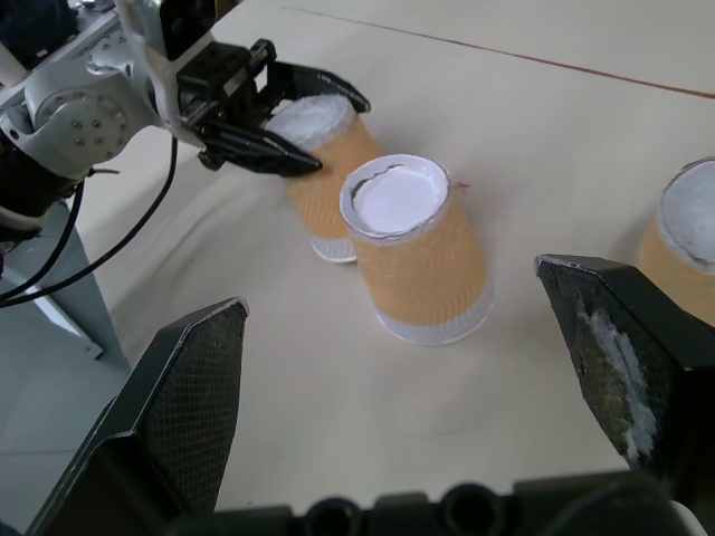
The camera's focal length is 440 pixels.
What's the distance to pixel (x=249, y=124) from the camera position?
~270 millimetres
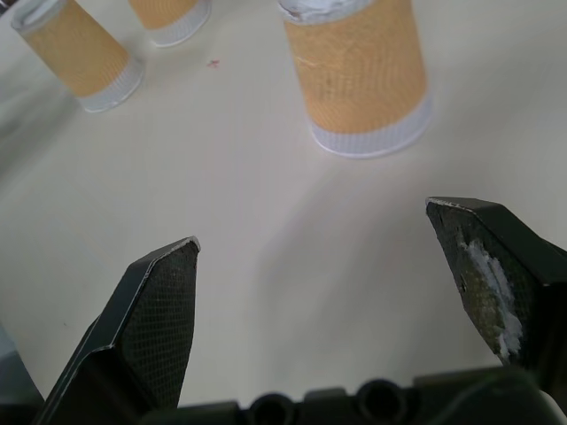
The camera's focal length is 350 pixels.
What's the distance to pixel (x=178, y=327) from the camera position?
~82 millimetres
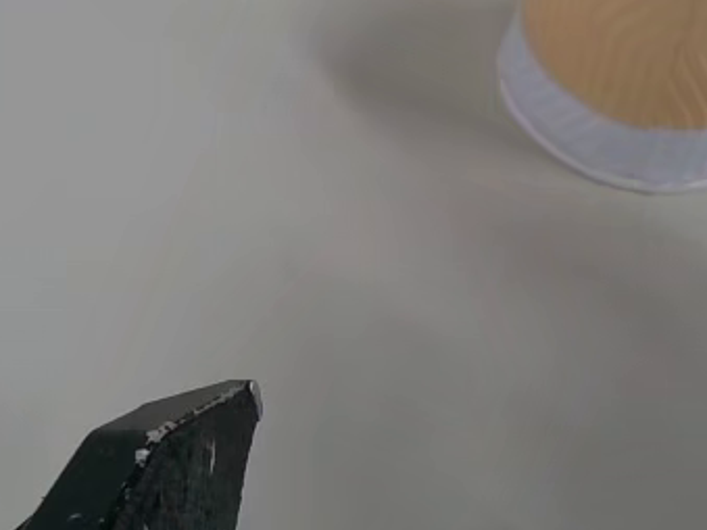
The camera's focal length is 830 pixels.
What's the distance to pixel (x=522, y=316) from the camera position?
~167 millimetres
